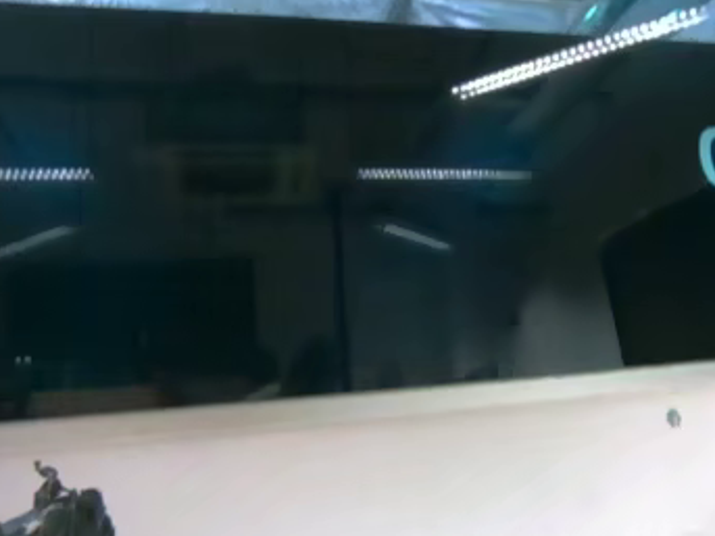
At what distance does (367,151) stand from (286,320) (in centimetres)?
21.2

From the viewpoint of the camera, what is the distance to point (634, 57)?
34.08 inches

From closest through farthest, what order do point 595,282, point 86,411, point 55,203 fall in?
point 86,411 < point 55,203 < point 595,282

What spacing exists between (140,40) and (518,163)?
436 millimetres

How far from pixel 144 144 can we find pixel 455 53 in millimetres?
371

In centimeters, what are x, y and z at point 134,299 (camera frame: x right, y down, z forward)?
(-21.4, 3.1, 68.4)

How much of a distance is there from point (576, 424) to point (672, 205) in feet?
1.03

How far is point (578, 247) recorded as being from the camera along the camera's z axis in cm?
77.4

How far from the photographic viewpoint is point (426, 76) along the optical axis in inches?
31.62

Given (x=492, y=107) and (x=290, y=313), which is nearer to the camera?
(x=290, y=313)

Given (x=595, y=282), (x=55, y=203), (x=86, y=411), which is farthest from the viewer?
(x=595, y=282)

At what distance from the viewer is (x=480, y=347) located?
0.72 m

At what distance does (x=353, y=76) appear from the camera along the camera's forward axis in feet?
2.58

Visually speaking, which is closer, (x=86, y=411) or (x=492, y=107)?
(x=86, y=411)

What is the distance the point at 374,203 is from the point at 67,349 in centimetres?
33.6

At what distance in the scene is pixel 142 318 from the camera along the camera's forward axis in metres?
0.68

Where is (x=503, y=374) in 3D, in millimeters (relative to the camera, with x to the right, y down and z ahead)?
(158, 115, 714)

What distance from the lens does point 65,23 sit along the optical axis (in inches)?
29.61

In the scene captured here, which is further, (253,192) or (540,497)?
(253,192)

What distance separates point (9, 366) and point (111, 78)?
12.11 inches

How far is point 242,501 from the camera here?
0.64 metres

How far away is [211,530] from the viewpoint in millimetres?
631

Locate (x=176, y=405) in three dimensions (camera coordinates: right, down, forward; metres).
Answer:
(-0.170, 0.132, 0.661)
